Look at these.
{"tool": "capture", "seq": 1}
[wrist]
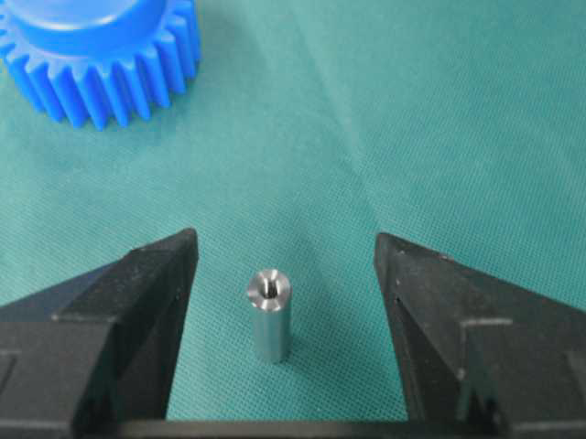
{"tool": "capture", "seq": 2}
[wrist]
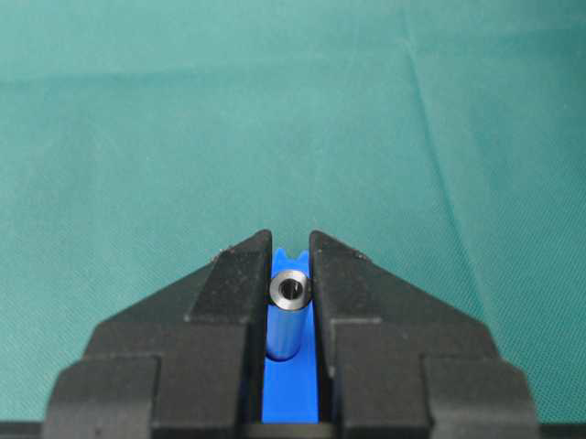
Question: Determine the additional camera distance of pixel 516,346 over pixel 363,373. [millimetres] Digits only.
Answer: 157

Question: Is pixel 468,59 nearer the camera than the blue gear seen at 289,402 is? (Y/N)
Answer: N.

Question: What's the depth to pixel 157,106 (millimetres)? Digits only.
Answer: 293

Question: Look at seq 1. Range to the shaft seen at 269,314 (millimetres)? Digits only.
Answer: 161

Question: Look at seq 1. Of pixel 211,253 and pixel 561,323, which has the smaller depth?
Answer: pixel 561,323

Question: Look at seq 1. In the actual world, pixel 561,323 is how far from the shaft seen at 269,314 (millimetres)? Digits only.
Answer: 81

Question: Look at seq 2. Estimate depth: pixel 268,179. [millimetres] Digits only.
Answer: 275

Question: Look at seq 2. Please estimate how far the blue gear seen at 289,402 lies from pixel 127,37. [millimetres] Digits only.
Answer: 217

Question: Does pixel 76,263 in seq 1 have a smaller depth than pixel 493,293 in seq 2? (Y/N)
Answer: Y.

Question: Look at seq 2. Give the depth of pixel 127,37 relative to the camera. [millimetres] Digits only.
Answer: 313

